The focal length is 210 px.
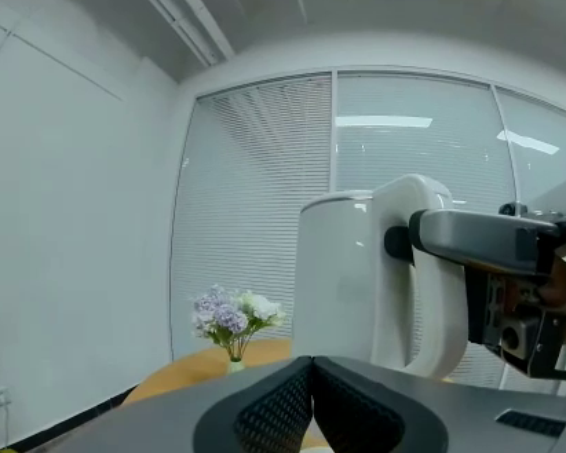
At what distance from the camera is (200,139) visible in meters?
1.52

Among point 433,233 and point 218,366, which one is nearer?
point 433,233

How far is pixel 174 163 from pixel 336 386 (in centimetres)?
177.3

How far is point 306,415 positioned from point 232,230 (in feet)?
4.09

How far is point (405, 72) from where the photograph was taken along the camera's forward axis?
44.18 inches

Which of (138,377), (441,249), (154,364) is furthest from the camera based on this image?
(154,364)

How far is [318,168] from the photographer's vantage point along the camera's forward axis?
1.20 m

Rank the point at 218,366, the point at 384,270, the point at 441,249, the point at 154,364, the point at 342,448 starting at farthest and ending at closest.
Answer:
the point at 154,364 > the point at 218,366 > the point at 384,270 > the point at 441,249 > the point at 342,448

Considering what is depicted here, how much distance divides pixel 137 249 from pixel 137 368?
810 mm

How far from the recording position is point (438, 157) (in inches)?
39.14

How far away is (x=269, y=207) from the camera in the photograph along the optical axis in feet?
4.07

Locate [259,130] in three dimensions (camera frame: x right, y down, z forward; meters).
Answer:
(-0.164, -0.654, 1.376)

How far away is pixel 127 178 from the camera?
1.29 metres

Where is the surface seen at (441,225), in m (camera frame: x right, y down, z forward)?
(0.086, -0.003, 0.095)

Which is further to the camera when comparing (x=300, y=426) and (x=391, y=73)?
(x=391, y=73)

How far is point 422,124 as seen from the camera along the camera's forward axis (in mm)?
1055

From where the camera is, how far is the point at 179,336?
1.27 meters

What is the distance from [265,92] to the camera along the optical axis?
143.1 centimetres

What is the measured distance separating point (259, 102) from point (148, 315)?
169.4cm

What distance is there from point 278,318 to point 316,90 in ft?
4.79

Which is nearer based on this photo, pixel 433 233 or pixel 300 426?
pixel 300 426

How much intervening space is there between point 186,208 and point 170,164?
0.42 metres

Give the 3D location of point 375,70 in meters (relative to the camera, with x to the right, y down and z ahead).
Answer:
(0.586, -1.077, 1.183)
